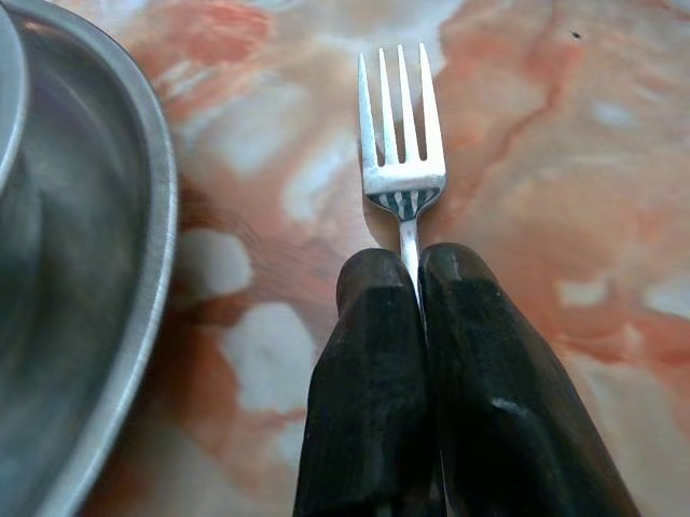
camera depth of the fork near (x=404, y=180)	12.8 cm
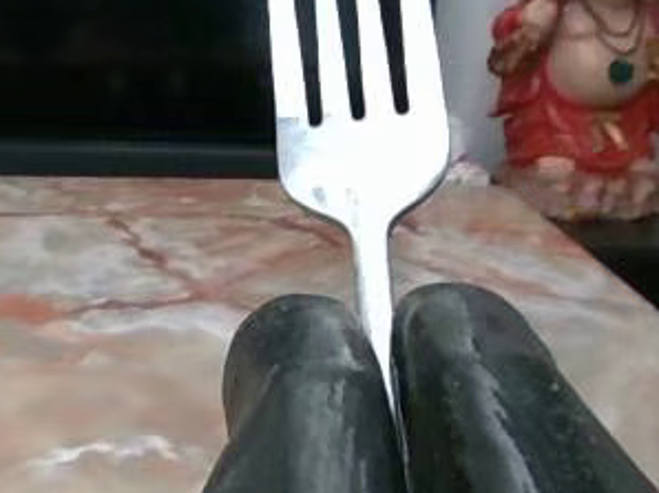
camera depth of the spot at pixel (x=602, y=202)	143.4 cm
